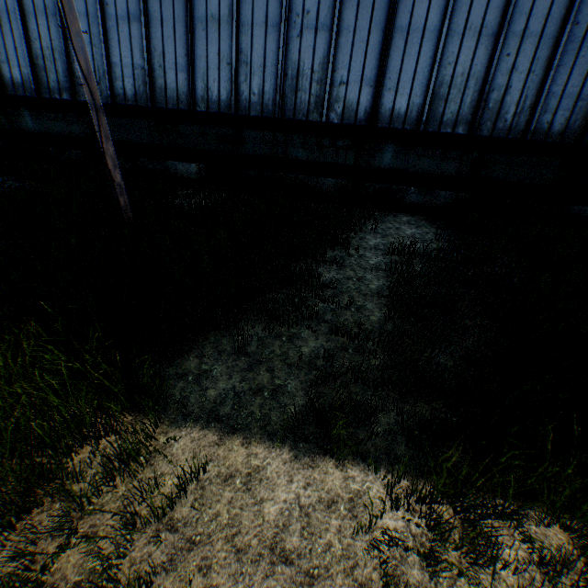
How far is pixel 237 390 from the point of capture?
3.64 metres

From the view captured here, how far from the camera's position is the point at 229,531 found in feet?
8.23

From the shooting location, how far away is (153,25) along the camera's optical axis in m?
8.95

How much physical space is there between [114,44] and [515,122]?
1238 cm

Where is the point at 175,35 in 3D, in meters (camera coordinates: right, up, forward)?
(-3.59, 7.87, 8.95)

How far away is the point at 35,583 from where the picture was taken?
84.1 inches

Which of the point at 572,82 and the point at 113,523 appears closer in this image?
the point at 113,523

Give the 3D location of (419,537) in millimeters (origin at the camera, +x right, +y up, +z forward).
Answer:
(1086, -2113, 2547)

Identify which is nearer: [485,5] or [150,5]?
[485,5]

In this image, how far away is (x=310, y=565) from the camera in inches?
93.0

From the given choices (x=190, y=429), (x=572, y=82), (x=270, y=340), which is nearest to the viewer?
(x=190, y=429)

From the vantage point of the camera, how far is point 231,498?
2707 millimetres

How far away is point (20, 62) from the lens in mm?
10031

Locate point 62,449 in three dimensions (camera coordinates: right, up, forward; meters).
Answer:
(-2.21, -1.49, 2.81)

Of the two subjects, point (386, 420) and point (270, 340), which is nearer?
point (386, 420)

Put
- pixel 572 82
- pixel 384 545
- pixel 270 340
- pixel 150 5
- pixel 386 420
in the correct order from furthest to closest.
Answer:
1. pixel 150 5
2. pixel 572 82
3. pixel 270 340
4. pixel 386 420
5. pixel 384 545

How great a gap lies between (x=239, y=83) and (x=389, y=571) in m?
11.3

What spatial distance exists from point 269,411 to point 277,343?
3.64 feet

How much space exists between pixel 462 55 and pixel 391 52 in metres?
1.87

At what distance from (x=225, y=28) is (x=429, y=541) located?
39.7ft

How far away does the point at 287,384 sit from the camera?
12.3 feet

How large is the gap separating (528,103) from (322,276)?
7.91 m

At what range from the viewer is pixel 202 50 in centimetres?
898
